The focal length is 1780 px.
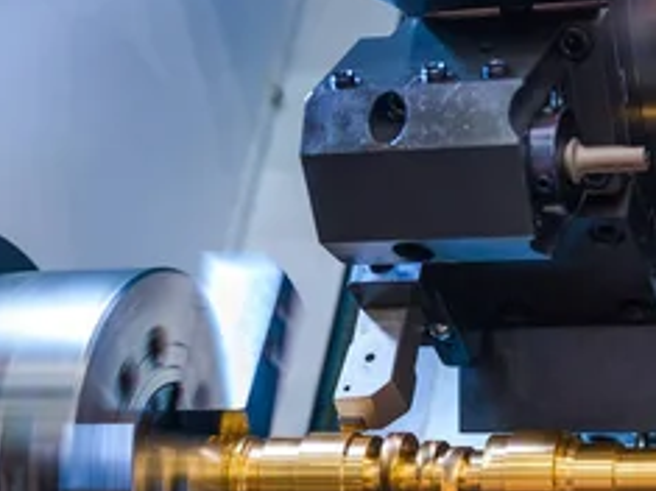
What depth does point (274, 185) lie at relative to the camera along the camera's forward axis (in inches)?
60.6

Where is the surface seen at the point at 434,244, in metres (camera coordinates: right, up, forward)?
(0.06, 0.00, 0.99)

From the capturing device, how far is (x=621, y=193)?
1.03 meters

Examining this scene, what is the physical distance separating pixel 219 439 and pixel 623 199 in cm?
28

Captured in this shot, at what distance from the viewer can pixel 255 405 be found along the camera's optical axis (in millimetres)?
1211

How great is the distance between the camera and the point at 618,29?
3.33ft

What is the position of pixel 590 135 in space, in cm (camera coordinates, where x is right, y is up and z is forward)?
(15, 6, 104)

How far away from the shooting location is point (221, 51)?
60.7 inches

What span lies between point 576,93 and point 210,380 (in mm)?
298

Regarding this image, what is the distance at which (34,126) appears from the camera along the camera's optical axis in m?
1.28

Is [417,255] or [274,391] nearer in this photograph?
[417,255]

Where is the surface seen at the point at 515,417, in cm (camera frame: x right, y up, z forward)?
(12, -11, 116)

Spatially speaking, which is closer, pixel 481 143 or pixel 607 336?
pixel 481 143

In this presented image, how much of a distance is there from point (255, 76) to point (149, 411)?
0.60m

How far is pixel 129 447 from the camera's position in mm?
992

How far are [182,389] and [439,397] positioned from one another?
1.04 ft

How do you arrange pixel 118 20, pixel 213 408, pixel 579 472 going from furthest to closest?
pixel 118 20, pixel 213 408, pixel 579 472

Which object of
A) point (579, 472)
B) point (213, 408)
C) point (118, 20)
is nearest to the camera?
point (579, 472)

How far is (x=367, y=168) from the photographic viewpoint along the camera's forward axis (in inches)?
38.4

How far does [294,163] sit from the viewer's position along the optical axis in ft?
5.09

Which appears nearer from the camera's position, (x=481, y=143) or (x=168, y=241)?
(x=481, y=143)

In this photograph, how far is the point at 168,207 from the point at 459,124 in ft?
1.68

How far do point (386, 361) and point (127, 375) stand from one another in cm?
16
